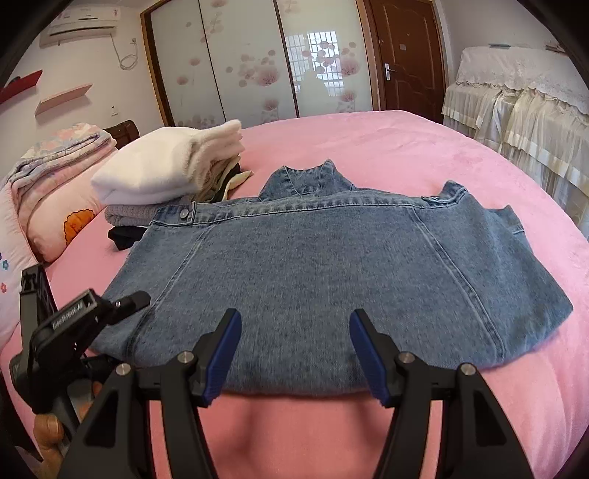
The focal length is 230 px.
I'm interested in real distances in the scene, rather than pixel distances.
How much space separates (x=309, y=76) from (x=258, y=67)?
0.447 m

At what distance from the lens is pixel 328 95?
157.8 cm

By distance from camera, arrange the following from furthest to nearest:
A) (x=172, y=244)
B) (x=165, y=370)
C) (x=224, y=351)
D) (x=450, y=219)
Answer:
(x=172, y=244) → (x=450, y=219) → (x=224, y=351) → (x=165, y=370)

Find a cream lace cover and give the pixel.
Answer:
[515,99]

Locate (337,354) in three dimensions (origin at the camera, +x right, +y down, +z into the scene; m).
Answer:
(0.028, 0.066, 0.139)

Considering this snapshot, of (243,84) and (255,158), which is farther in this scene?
(243,84)

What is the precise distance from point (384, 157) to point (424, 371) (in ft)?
1.601

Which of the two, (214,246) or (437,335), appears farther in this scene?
(214,246)

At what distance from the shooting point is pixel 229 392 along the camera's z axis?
14.1 centimetres

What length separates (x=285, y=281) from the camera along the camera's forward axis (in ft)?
0.656

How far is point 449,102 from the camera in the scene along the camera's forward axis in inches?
43.40

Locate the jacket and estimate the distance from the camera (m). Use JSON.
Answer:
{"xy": [313, 279], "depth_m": 0.197}

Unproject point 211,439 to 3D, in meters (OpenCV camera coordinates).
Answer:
(-0.059, 0.131, 0.112)

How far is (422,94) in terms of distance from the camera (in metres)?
1.792

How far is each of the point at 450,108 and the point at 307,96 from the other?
3.881 ft

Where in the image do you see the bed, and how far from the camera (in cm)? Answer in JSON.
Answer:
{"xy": [423, 155], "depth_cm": 43.6}

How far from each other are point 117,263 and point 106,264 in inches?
1.65

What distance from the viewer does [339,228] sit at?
0.254 metres

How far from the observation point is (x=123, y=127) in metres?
1.162

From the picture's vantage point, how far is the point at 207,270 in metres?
0.231
